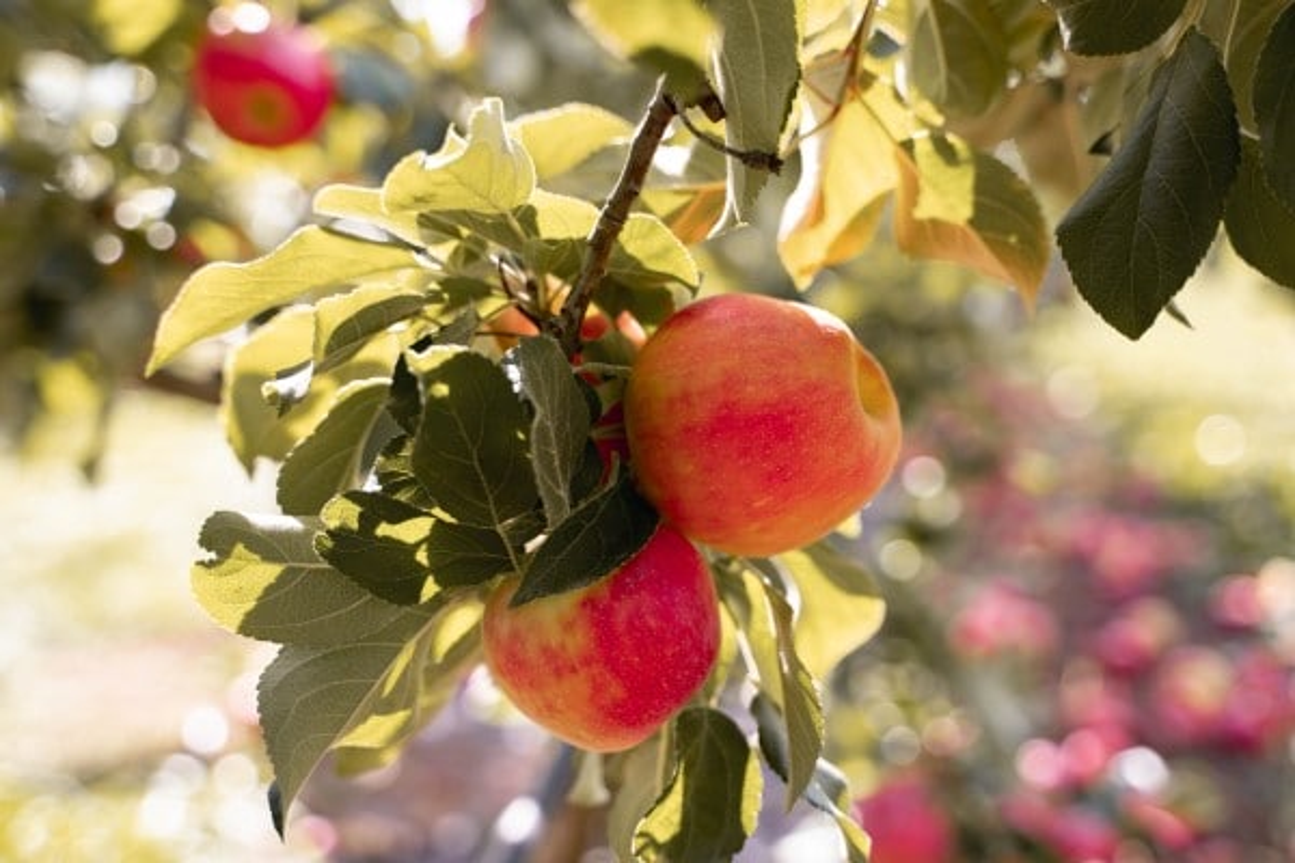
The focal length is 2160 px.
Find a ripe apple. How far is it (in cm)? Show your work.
Location: (758, 423)
Edge pixels: (626, 387), (894, 458)
Size in the image = √((894 - 626)² + (458 - 387)²) = 277 px
Real size ≈ 7.9 cm
Distance = focal length · real size / size in the image = 2160 · 7.9 / 277 = 61.6 cm
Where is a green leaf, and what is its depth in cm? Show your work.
Location: (1157, 193)
Edge pixels: (1108, 322), (1216, 50)
Size in the image = √((1216 - 1108)² + (322 - 50)²) = 293 px
Real size ≈ 7.7 cm
Distance = focal length · real size / size in the image = 2160 · 7.7 / 293 = 56.8 cm
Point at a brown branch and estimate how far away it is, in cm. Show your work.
Location: (614, 218)
Edge pixels: (562, 346), (663, 78)
Size in the image = √((663 - 562)² + (346 - 78)²) = 286 px
Real size ≈ 7.9 cm
Distance = focal length · real size / size in the image = 2160 · 7.9 / 286 = 59.7 cm
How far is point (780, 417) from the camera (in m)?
0.614
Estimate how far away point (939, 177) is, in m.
0.688
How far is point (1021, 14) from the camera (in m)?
0.686
